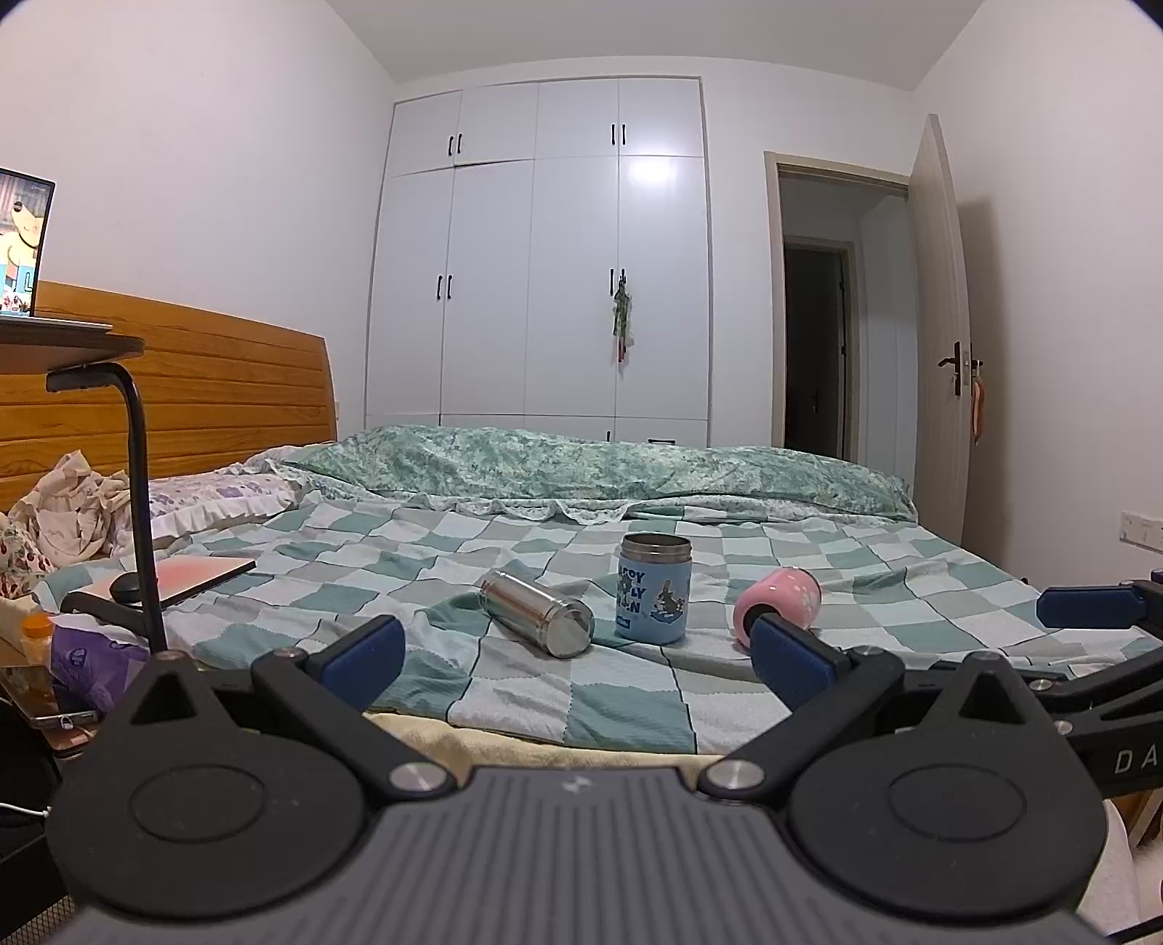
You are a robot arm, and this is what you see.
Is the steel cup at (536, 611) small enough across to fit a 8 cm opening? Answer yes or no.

yes

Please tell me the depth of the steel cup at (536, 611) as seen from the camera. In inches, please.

21.3 in.

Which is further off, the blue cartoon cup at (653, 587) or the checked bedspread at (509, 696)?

The blue cartoon cup is further away.

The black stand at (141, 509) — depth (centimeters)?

The depth is 31.5 cm.

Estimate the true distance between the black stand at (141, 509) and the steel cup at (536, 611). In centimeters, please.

38.5 cm

